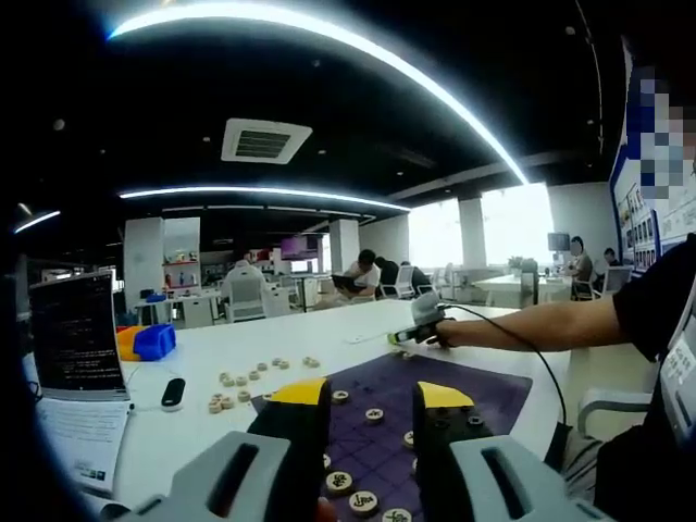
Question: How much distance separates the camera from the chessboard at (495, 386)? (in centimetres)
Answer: about 34.2 cm

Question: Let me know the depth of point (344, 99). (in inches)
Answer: about 72.9 in

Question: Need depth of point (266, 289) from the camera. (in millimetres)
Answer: about 2803 mm

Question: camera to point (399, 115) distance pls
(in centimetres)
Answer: about 222.3 cm

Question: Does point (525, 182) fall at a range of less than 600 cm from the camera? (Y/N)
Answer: Y

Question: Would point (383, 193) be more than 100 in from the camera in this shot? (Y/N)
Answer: Y

